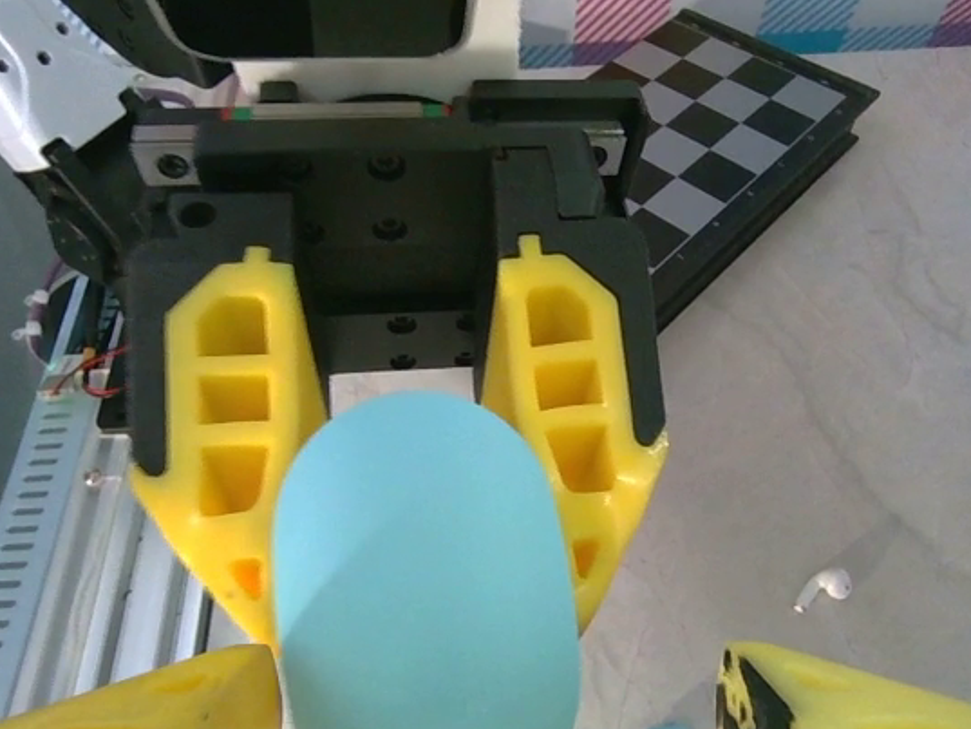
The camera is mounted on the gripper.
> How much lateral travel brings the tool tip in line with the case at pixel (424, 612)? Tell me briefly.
Roughly 0.9 cm left.
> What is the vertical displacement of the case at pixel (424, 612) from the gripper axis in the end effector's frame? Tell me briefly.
Approximately 1.1 cm up.
